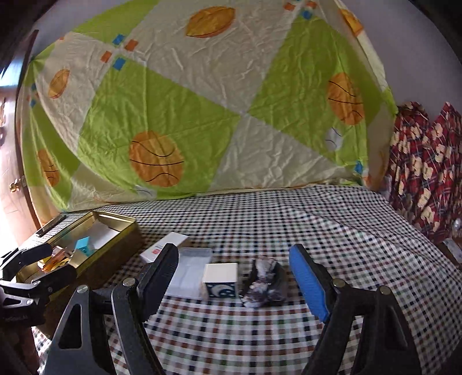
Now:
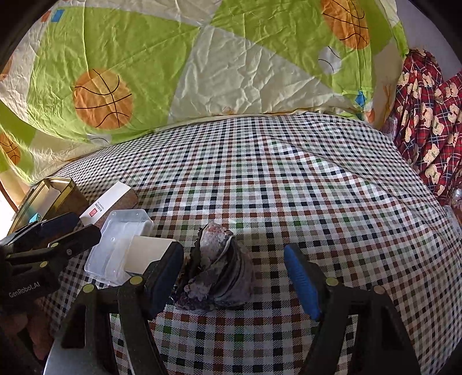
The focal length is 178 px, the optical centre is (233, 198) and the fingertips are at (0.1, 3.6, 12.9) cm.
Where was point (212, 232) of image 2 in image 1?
[263, 259]
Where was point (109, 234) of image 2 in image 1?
[181, 263]
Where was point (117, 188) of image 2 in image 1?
[175, 235]
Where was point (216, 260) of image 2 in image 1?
[269, 272]
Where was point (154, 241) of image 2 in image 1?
[223, 265]
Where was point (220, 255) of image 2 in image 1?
[270, 269]
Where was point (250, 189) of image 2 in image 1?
[279, 241]
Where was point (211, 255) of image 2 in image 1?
[265, 270]
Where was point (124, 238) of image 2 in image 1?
[194, 266]
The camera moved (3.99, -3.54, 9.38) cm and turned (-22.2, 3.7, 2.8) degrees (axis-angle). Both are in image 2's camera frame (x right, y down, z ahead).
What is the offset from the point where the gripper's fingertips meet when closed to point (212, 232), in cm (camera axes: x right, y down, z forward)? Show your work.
Match in image 1: (263, 259)
Lens distortion: too large to triangulate
Depth by eye ~ 12.7 cm
Right of the camera = (x - centre x) * depth / focal length = (212 - 233) * 12.7 / 178 = -1.5 cm
Down from the camera = (y - centre y) * depth / focal length = (232 - 198) * 12.7 / 178 = 2.4 cm
From the fingertips = (right, down, depth) - fingertips = (-1.5, 2.4, 12.7) - (0.1, 3.6, 12.9) = (-1.6, -1.2, -0.2) cm
If I closed now, would that point be between the fingertips? maybe
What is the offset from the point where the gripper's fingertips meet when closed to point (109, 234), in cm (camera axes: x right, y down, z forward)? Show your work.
Match in image 1: (181, 263)
Lens distortion: too large to triangulate
Depth by eye ~ 14.3 cm
Right of the camera ~ -12.3 cm
Down from the camera ~ 3.6 cm
From the fingertips = (right, down, depth) - fingertips = (-12.3, 3.6, 14.3) - (0.1, 3.6, 12.9) = (-12.4, 0.0, 1.4) cm
If I closed now, would that point be between the fingertips? no
